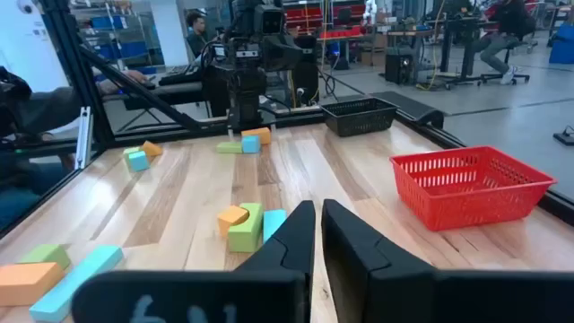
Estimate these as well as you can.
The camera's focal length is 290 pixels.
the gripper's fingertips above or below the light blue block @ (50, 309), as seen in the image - Above
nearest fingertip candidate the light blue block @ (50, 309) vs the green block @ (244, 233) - The green block
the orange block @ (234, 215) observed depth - 34.1 centimeters
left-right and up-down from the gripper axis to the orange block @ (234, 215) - 7.5 centimeters to the left and 12.1 centimeters down
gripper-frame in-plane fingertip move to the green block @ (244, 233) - 6.2 centimeters to the left and 13.3 centimeters down
